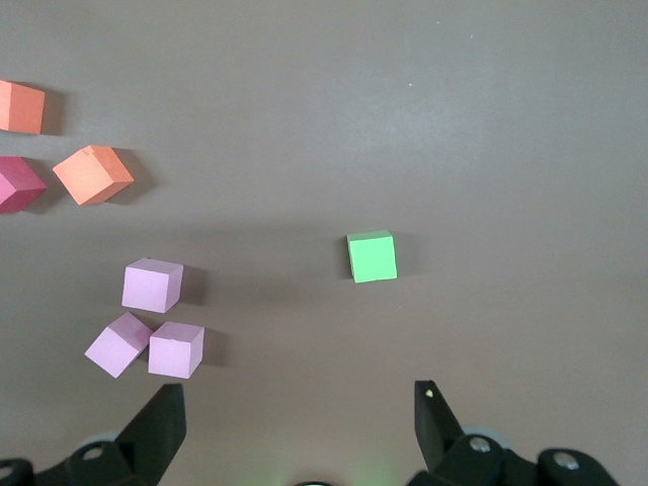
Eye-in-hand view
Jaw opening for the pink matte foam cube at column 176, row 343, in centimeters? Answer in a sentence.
The real-world width of the pink matte foam cube at column 176, row 343 is close to 7.6cm.
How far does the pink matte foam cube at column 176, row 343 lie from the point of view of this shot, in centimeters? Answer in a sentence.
The range from the camera to the pink matte foam cube at column 176, row 343 is 57.2cm.
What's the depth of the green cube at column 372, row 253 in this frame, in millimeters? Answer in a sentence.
Relative to the camera, the green cube at column 372, row 253 sits at a depth of 536mm.
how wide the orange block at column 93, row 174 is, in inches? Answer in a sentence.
The real width of the orange block at column 93, row 174 is roughly 3.1in.
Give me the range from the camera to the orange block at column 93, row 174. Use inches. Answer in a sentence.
The orange block at column 93, row 174 is at a depth of 20.8in.
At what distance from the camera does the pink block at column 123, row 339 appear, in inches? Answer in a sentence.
The pink block at column 123, row 339 is at a depth of 22.4in.
